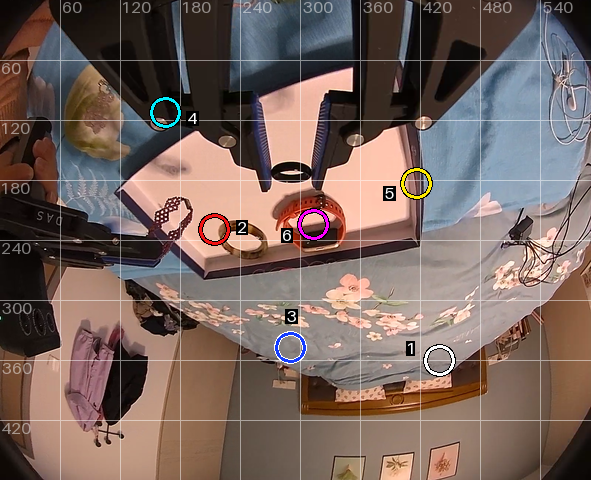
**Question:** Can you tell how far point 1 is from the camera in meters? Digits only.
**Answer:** 1.154

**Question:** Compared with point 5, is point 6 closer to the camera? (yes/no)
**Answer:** no

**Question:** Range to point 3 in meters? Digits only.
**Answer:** 1.102

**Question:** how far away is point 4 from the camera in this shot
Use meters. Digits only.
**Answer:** 0.059

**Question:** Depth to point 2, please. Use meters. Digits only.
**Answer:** 0.280

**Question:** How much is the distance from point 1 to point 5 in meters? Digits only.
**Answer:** 1.577

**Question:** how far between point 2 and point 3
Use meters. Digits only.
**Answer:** 1.006

